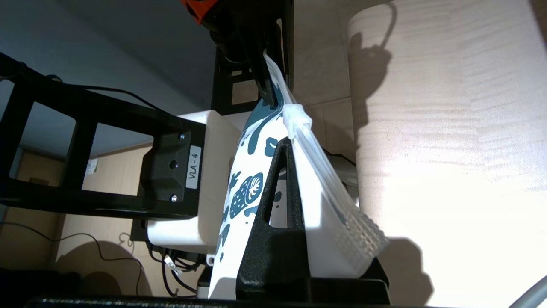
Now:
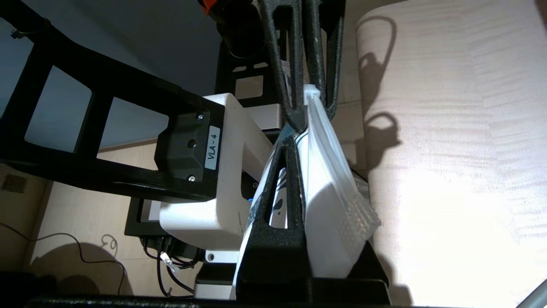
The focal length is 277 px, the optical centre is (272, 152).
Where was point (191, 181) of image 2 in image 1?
[173, 200]
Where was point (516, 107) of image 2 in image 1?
[504, 110]
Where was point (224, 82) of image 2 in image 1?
[221, 87]
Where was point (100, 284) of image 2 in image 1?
[120, 280]
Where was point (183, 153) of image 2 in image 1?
[165, 173]
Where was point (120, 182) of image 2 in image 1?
[102, 209]
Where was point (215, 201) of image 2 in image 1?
[197, 218]
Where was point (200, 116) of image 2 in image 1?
[182, 136]
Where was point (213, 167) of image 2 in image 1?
[194, 186]
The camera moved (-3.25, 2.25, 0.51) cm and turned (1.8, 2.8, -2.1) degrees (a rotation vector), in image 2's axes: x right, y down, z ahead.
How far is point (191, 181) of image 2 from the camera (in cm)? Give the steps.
Same point in image 1: (173, 200)
Lens distortion: small
With the camera's turn undone = (173, 200) rotated by (-1.8, -2.8, 2.1) degrees = (155, 206)
Shift in x = 155 - 191 = -36 px
Pixels from centre = 155 - 272 = -117 px
Depth = (focal length × move right - pixels from centre × move ahead) / shift = (277 × (-3.25) - (-117) × 0.51) / (-36) = (-900.25 - (-59.67)) / (-36) = -840.58 / (-36) = 23.3 cm
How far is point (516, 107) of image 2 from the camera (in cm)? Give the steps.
Same point in image 1: (504, 110)
Lens distortion: small
With the camera's turn undone = (504, 110) rotated by (-1.8, -2.8, 2.1) degrees = (482, 128)
Shift in x = 482 - 516 = -34 px
Pixels from centre = 482 - 272 = 210 px
Depth = (focal length × move right - pixels from centre × move ahead) / shift = (277 × (-3.25) - 210 × 0.51) / (-34) = (-900.25 - 107.1) / (-34) = -1007.35 / (-34) = 29.6 cm
